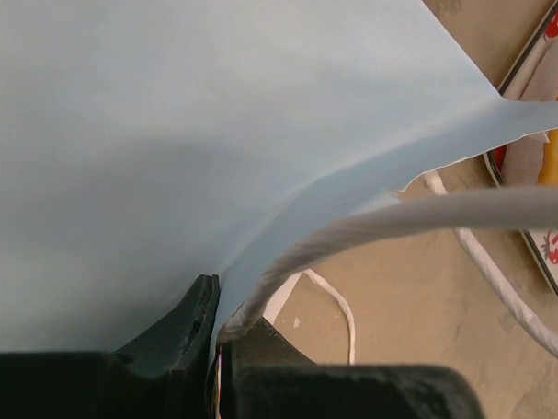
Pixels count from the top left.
How far away does point (178, 326) sit from the point where this was shot in inches?
3.6 in.

Answer this for the image: point (371, 267) closer to the camera than point (526, 334)? True or false?
True.

What's the distance from my viewpoint to point (26, 216) in inches?
7.7 in.

I want to know how far point (418, 45) is from the camera. Use inches.
12.6 in.

Please verify whether the lens is less than 4 in from point (168, 265). True or false?
False.

Is point (194, 197) out past 20 in from the camera? True or false?
False.

Can you estimate how far point (178, 326) is from point (526, 334) in inches?
18.4 in.

